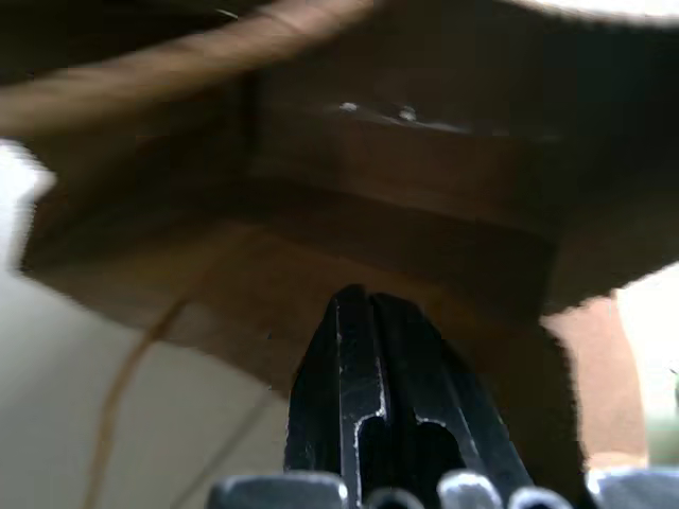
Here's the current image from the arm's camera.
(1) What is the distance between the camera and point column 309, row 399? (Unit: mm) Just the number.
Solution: 63
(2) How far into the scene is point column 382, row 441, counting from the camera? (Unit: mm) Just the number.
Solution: 60
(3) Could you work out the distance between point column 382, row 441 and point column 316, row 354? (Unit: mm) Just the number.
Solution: 18
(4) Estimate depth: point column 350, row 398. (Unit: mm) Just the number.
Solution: 60
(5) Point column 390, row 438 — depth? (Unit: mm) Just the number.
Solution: 61
